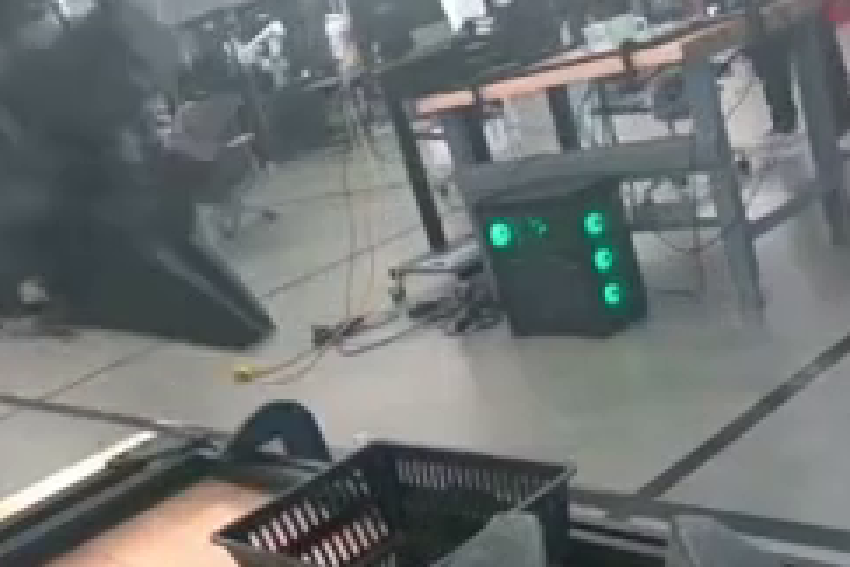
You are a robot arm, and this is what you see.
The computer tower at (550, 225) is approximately 51cm in width.
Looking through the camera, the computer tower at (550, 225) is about 383cm away.
